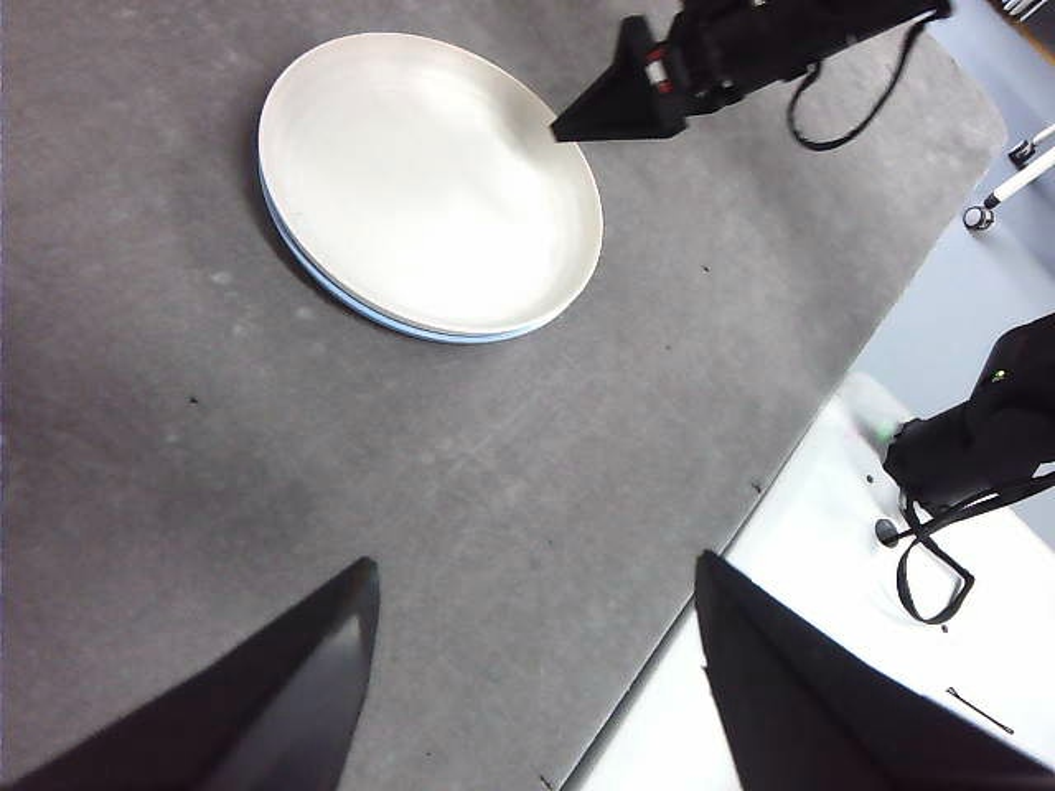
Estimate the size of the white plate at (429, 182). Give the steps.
Real size ≈ 20.5 cm
Edge pixels: (276, 83), (577, 294)
Apparent size = sqrt((577 - 276)^2 + (294 - 83)^2) = 368 px
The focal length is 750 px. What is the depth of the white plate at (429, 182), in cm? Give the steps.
Distance = focal length * real size / apparent size = 750 * 20.5 / 368 = 41.8 cm
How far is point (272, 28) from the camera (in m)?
0.461
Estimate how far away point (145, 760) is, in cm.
7.0
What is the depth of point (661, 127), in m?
0.450
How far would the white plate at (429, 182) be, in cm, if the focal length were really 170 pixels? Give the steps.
Distance = focal length * real size / apparent size = 170 * 20.5 / 368 = 9.5 cm
